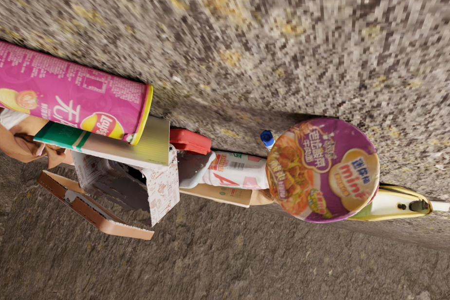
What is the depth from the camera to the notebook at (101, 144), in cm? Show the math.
Opposite edges: (34, 135), (170, 144)
Real span parallel to the image plane ≈ 17.5 cm
Span in pixels = sqrt((170 - 34)^2 + (144 - 135)^2) = 136 px
Focal length ≈ 450 px
Distance = focal length * real span / span in pixels = 450 * 17.5 / 136 = 57.9 cm
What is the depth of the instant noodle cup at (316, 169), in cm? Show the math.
Opposite edges: (265, 169), (380, 169)
Real span parallel to the image plane ≈ 12.9 cm
Span in pixels = 380 - 265 = 115 px
Distance = focal length * real span / span in pixels = 450 * 12.9 / 115 = 50.5 cm
